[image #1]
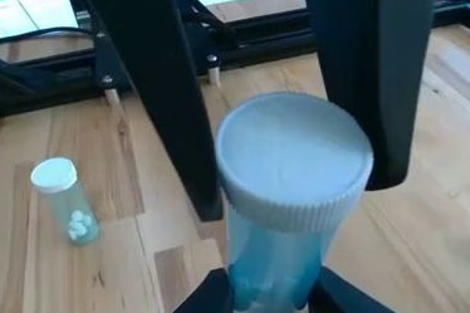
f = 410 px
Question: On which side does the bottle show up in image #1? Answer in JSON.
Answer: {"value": "left"}

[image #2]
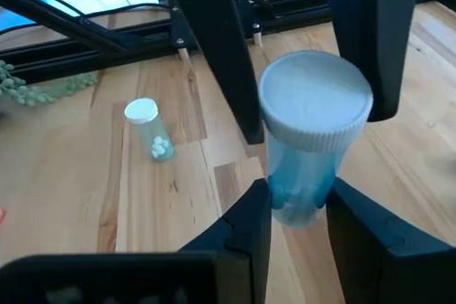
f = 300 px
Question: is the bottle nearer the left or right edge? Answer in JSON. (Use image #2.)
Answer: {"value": "left"}

